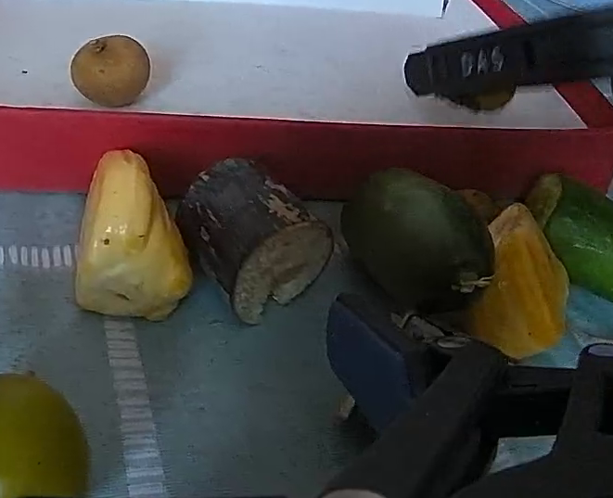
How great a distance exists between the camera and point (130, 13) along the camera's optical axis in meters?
0.336

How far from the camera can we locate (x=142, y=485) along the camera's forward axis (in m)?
0.151

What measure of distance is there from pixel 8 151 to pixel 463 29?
0.293 metres

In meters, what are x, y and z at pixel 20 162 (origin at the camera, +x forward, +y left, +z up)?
(0.204, 0.089, 0.026)

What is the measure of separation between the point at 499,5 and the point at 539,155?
14.9cm

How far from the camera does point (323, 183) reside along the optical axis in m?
0.238

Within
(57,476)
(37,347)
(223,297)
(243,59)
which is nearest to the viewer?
(57,476)

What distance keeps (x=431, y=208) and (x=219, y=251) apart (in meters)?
0.059

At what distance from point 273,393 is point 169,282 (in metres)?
0.041

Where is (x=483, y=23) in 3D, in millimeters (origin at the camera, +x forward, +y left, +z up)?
(380, -107, 125)

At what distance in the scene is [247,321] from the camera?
19.4 cm

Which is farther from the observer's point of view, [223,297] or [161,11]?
[161,11]

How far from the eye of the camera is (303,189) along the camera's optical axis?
9.39 inches

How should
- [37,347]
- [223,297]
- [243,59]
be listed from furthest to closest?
[243,59] → [223,297] → [37,347]

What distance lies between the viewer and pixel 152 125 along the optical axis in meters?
0.205

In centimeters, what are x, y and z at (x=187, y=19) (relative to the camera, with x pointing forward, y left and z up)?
(34.3, 6.0, 11.9)

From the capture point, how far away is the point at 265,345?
193 mm

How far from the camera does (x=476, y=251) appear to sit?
0.587 ft

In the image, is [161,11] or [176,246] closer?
[176,246]

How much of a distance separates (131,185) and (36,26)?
180mm

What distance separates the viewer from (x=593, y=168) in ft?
0.900

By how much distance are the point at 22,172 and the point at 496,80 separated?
15.4 cm

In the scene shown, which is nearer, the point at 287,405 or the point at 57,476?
the point at 57,476
